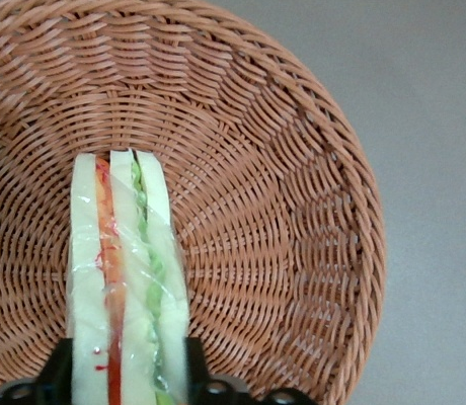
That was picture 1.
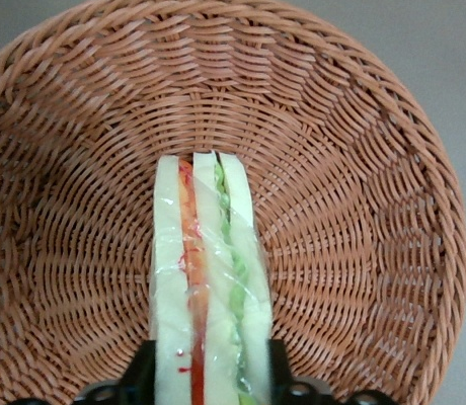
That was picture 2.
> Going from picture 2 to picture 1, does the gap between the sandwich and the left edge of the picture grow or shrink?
shrink
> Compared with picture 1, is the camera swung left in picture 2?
yes
